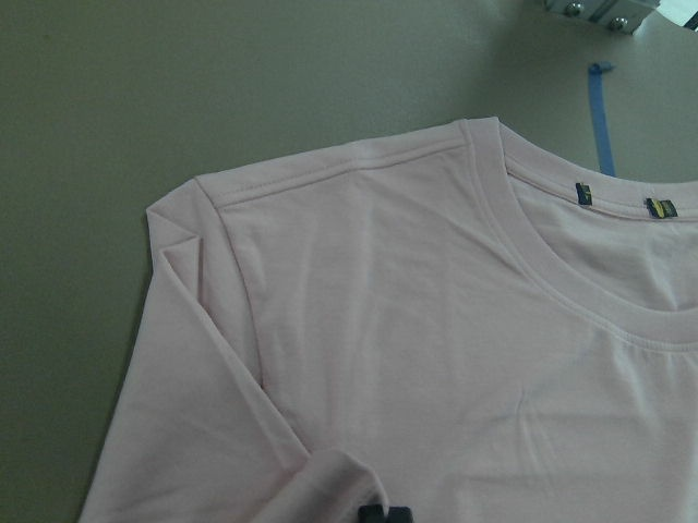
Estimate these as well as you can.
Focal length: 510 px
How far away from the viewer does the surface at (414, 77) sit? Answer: Around 26.3 centimetres
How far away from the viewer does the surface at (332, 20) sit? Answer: Around 25.9 centimetres
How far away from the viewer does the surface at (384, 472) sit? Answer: Around 19.2 centimetres
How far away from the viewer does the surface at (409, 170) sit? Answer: Around 24.3 centimetres
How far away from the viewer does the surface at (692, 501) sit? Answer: Around 22.9 centimetres
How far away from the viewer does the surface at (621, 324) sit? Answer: Around 25.0 centimetres
